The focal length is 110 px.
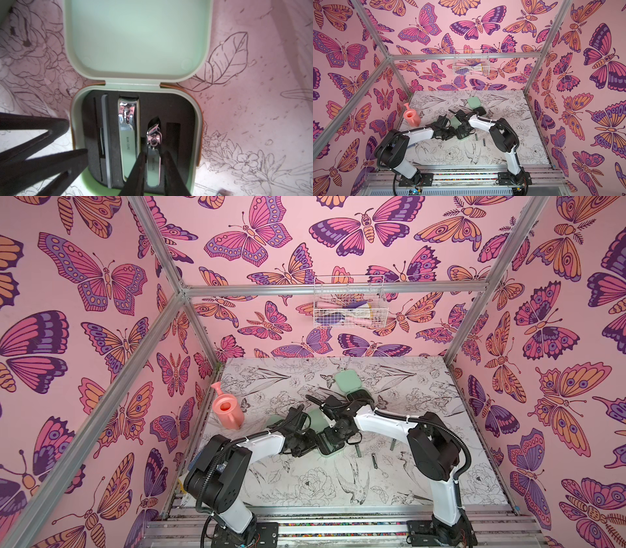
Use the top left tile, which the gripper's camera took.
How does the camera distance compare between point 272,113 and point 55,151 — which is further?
point 55,151

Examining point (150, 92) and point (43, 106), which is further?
point (43, 106)

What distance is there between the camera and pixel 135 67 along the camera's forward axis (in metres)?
0.092

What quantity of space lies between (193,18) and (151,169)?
0.127 m

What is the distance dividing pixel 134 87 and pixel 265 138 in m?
0.126

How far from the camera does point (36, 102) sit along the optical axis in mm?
116

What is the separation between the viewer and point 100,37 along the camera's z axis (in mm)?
90

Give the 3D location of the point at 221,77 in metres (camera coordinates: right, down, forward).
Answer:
(0.057, -0.015, 0.094)

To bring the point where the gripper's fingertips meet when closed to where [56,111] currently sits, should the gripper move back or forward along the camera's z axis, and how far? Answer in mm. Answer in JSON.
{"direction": "forward", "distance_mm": 21}

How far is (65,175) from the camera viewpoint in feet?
0.251

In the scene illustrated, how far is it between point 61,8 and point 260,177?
0.237 m

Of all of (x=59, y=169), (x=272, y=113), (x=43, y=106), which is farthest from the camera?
(x=43, y=106)

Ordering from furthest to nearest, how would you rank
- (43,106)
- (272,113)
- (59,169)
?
1. (43,106)
2. (272,113)
3. (59,169)

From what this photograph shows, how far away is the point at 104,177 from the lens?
0.112 m

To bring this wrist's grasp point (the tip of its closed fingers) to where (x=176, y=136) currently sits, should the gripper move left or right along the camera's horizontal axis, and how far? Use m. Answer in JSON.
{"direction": "right", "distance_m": 0.020}

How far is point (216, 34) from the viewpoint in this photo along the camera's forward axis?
8.7 cm

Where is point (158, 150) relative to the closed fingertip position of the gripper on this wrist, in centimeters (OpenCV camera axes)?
(0.4, -0.4, 0.5)

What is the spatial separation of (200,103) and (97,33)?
4.07 inches

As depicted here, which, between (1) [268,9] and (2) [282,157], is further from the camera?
(2) [282,157]

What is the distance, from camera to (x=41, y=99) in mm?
115

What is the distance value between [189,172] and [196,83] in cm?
7.9

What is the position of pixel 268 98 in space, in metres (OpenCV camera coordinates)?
(0.098, 0.003, 0.094)

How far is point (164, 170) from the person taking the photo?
80 mm

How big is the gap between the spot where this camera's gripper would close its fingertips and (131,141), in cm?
2.5

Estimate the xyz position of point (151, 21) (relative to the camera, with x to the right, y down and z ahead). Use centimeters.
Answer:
(-0.2, -5.3, 8.5)

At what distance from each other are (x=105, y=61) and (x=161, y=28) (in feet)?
0.171

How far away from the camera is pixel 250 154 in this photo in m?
0.105
